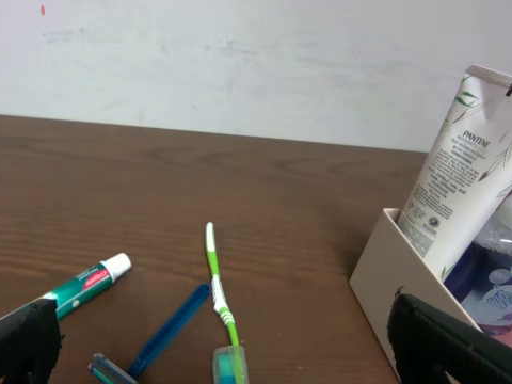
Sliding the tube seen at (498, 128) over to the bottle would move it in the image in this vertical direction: down.
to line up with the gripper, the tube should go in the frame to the left.
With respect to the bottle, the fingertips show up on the left side of the frame.
